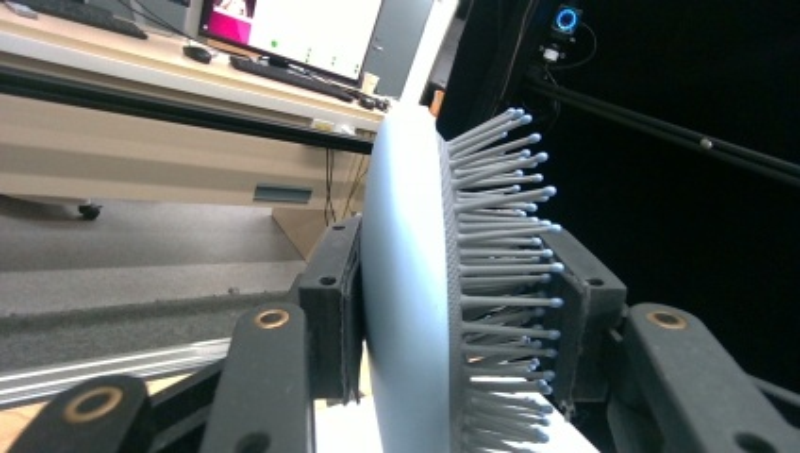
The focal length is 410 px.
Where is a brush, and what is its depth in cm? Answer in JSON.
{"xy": [431, 355], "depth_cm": 7.6}
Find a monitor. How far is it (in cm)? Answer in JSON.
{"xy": [316, 33], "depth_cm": 155.3}
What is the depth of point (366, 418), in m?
0.42
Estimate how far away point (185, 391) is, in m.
0.07
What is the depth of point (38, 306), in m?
1.14
